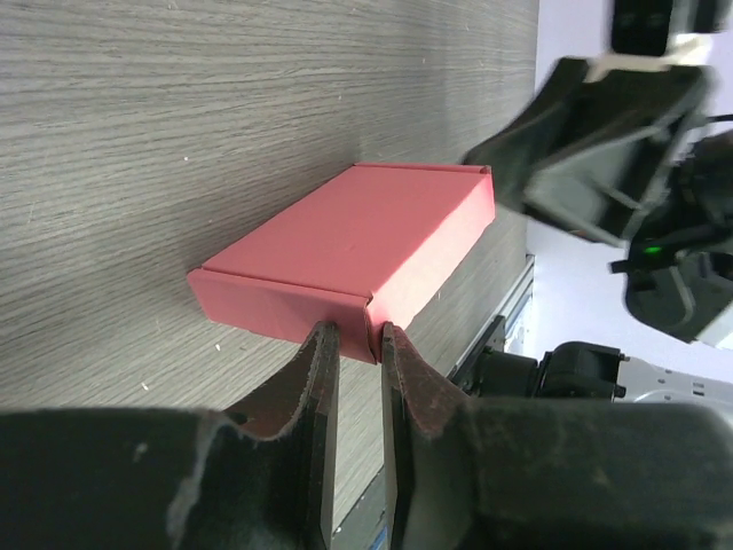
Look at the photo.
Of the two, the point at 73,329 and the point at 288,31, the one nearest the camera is the point at 73,329.
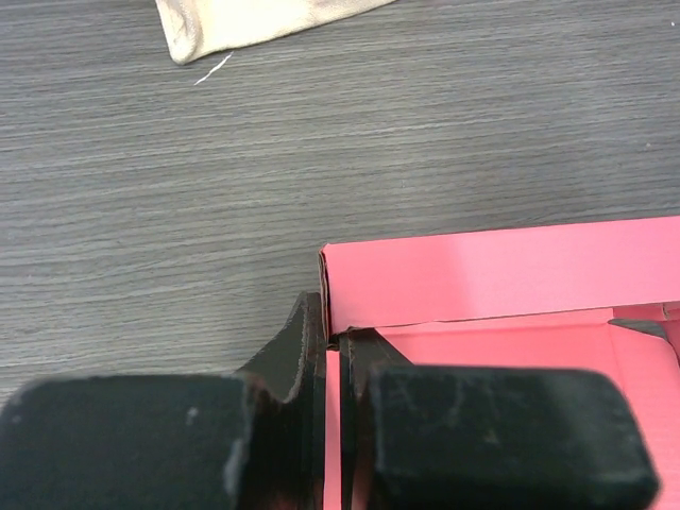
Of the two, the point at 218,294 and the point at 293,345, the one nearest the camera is the point at 293,345.
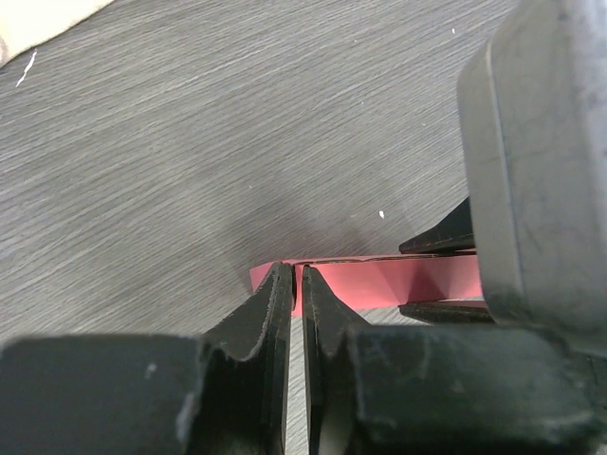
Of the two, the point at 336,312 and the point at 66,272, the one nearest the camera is the point at 336,312.
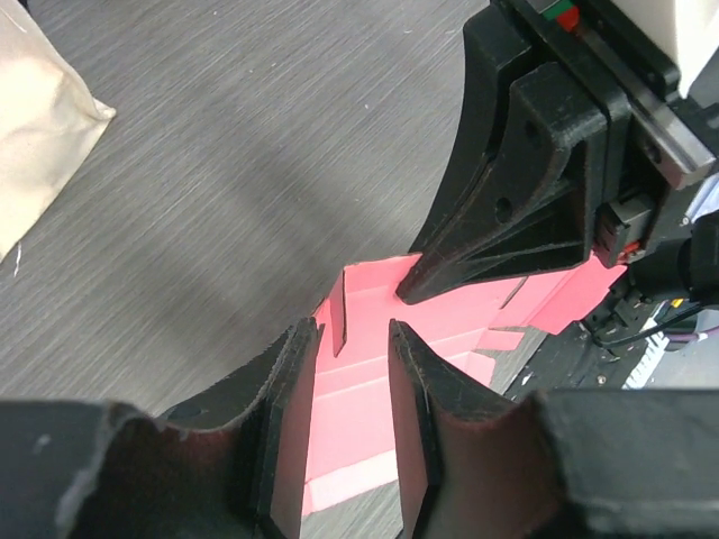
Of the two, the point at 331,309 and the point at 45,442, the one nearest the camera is the point at 45,442.
